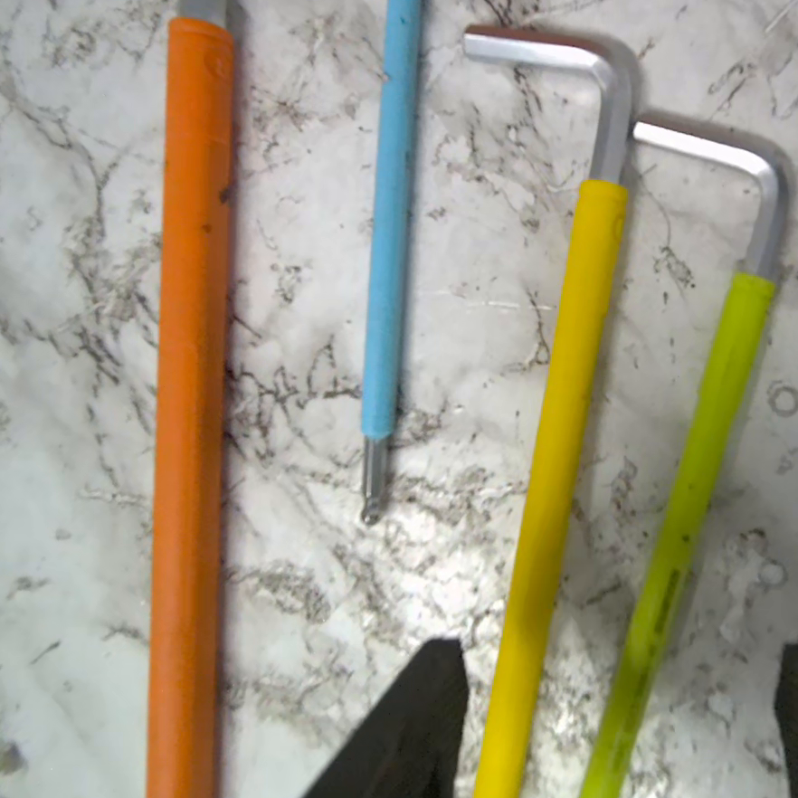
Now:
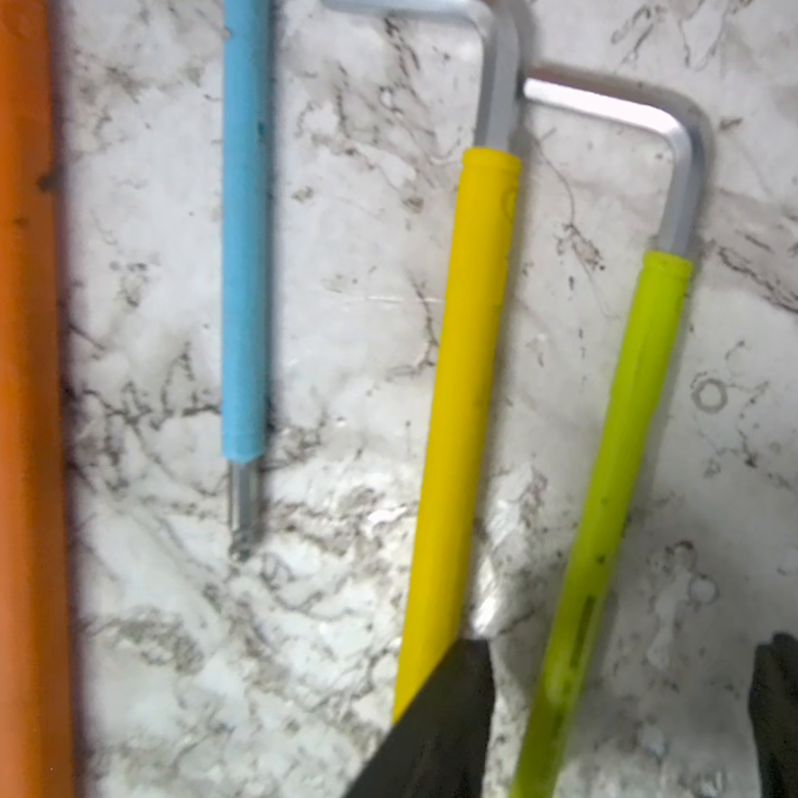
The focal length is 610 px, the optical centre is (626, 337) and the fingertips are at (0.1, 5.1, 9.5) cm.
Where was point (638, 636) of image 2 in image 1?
[712, 612]
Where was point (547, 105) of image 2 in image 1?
[651, 145]
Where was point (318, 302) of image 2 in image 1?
[444, 305]
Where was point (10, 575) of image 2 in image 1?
[178, 527]
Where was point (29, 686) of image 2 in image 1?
[188, 624]
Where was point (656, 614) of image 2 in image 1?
[729, 593]
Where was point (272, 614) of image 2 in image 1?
[391, 574]
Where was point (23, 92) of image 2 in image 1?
[214, 120]
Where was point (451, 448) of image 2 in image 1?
[557, 437]
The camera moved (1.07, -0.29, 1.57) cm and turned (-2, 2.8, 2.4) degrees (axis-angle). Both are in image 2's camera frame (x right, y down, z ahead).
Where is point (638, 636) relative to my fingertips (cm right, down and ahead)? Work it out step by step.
Same point in image 1: (712, 612)
Lens distortion: small
Without the rotation = (712, 612) rotated by (2, -2.8, -2.4) degrees = (691, 582)
Parallax in y = 582 - 636 = -54 px
Pixels from centre = 582 - 337 = 245 px
Depth = (focal length · move down - pixels from centre · move ahead) / parallax = (610 · (-0.29) - 245 · 1.57) / (-54) = (-176.9 - 384.65) / (-54) = -561.55 / (-54) = 10.4 cm
Right of the camera ≈ 0.2 cm
Down from the camera ≈ 4.8 cm
Offset = (right, down, depth) - fingertips = (0.2, 4.8, 10.4) - (0.1, 5.1, 9.5) = (0.1, -0.3, 0.9) cm
Between the fingers? maybe
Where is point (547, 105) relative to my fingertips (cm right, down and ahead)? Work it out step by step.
Same point in image 1: (651, 145)
Lens distortion: small
Without the rotation = (651, 145) rotated by (2, -2.8, -2.4) degrees = (613, 121)
Parallax in x = 613 - 547 = 66 px
Pixels from centre = 613 - 626 = -13 px
Depth = (focal length · move right - pixels from centre · move ahead) / parallax = (610 · 1.07 - (-13) · 1.57) / 66 = (652.7 - (-20.41)) / 66 = 673.11 / 66 = 10.2 cm
Right of the camera ≈ -1.3 cm
Down from the camera ≈ -3.6 cm
Offset = (right, down, depth) - fingertips = (-1.3, -3.6, 10.2) - (0.1, 5.1, 9.5) = (-1.4, -8.7, 0.7) cm
Between the fingers? no
